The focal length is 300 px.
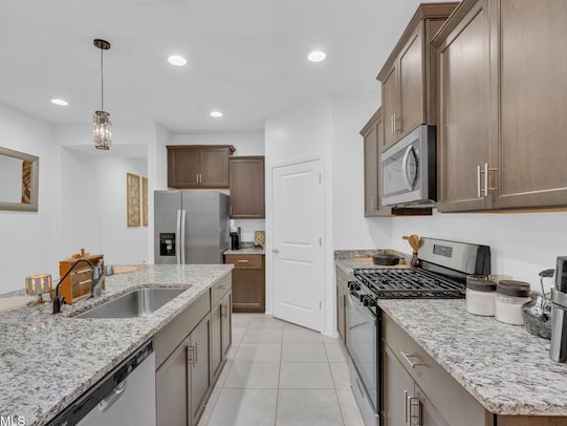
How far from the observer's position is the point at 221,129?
473 centimetres

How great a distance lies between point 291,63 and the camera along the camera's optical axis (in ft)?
8.96

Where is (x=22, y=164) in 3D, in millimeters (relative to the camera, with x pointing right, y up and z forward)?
(-3368, 627, 3849)

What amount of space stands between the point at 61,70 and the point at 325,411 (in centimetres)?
370

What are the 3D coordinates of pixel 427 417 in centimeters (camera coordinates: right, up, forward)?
(51, -73, 104)

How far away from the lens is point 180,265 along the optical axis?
274 centimetres

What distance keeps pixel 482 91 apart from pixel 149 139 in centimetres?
418

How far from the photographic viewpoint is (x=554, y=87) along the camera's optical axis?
0.87 metres

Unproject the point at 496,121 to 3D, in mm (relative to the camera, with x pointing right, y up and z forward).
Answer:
(804, 346, 1120)

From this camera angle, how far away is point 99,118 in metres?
2.31

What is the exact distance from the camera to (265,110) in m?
3.89

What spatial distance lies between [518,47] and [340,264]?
7.24ft

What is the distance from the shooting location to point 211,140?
492 centimetres

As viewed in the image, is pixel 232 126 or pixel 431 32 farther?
pixel 232 126

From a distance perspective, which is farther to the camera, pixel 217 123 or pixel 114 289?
pixel 217 123

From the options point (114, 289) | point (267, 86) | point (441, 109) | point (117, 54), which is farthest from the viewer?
point (267, 86)

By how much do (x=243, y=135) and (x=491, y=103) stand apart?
4099 millimetres

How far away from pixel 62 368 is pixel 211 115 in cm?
373

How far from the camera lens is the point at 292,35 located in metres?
2.31

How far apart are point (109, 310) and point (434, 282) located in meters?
1.95

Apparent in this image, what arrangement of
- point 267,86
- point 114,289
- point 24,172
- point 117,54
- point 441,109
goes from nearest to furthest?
point 441,109 → point 114,289 → point 117,54 → point 267,86 → point 24,172

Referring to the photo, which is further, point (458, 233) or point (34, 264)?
point (34, 264)

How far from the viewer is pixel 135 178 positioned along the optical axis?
5891mm
